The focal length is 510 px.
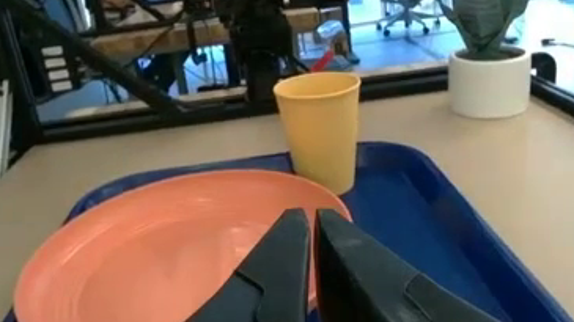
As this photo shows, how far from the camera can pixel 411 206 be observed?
1.525ft

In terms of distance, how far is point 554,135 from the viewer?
1.893 feet

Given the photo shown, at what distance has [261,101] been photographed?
2.438 ft

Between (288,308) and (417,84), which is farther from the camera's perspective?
(417,84)

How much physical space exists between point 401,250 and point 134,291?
20.6 cm

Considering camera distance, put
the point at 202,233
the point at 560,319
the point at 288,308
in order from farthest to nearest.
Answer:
the point at 202,233 → the point at 560,319 → the point at 288,308

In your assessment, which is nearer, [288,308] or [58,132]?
[288,308]

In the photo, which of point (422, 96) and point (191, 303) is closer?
point (191, 303)

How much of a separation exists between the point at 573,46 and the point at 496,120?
12.496ft

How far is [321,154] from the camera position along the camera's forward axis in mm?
469

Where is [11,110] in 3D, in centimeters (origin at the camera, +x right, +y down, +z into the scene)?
(-39.2, -7.2, 71.2)

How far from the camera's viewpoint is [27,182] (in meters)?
0.615

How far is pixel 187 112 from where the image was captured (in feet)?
2.439

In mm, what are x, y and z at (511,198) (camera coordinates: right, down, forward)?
(204, 34, 470)

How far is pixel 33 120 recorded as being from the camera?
2.423ft

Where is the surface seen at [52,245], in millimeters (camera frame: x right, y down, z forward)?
(-185, 67, 397)

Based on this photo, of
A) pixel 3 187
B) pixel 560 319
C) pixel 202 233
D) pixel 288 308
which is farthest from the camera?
pixel 3 187

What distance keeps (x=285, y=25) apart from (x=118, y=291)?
41.7 centimetres

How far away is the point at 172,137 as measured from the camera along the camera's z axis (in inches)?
27.83

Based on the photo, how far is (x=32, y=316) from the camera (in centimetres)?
32.7

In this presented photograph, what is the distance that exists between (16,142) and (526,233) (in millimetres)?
672

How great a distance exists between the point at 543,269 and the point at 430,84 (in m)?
0.454

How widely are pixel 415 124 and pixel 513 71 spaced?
133mm
